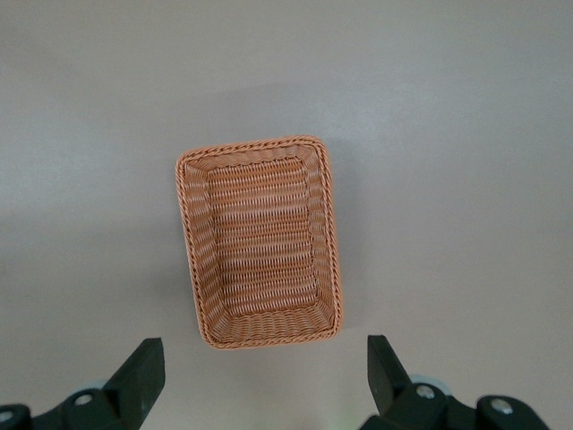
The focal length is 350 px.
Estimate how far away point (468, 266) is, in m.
0.620
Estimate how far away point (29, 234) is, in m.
0.637
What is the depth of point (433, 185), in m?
0.601
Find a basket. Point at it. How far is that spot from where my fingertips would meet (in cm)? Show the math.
Where the fingertips would meet: pixel (265, 342), depth ~ 16.4 cm
Basket: pixel (255, 199), depth ~ 61.1 cm
Forward = object depth - fingertip depth = 61.1 - 16.4 = 44.7 cm
Right of the fingertips ~ -4.7 cm
Down from the fingertips ~ -9.0 cm
Total distance = sqrt(forward**2 + right**2 + down**2) = sqrt(44.7**2 + (-4.7)**2 + (-9.0)**2) = 45.8 cm
